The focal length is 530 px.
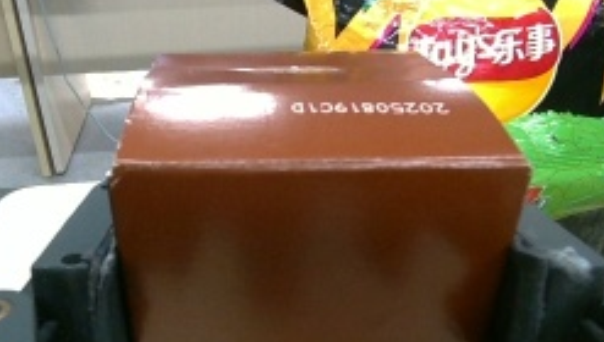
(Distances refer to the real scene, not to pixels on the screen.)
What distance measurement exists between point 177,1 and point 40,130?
569mm

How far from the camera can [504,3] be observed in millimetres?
206

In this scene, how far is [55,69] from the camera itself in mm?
1451

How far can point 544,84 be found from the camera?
8.04 inches

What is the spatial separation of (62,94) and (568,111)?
5.453ft

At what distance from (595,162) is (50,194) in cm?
35.3

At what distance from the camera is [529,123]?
19.7 centimetres

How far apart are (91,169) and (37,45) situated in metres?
0.417

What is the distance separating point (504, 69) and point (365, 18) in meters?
0.054

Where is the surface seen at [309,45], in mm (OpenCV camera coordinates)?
(2, -45, 189)

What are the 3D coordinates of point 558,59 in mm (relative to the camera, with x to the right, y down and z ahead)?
(95, -41, 206)

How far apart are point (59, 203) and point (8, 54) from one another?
49.22 inches

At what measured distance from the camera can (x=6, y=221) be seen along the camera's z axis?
355 mm

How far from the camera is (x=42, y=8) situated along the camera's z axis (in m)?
1.358

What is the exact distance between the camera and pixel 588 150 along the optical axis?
0.630 ft

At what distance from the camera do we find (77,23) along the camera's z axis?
1.394 metres

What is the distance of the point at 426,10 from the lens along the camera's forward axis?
0.199 m

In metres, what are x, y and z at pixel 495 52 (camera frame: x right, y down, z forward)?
(0.070, -0.043, 0.200)
